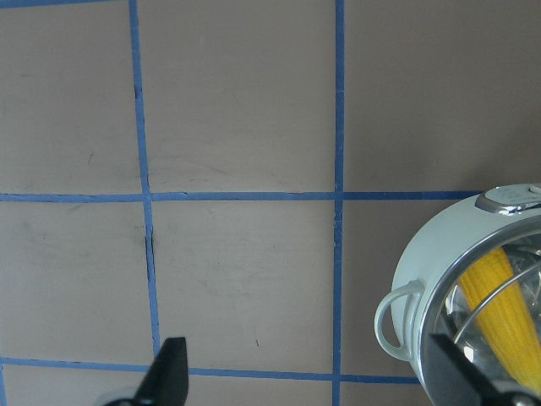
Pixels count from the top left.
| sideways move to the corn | 21.0 cm to the right. |
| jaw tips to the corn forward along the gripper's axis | 20.7 cm. |
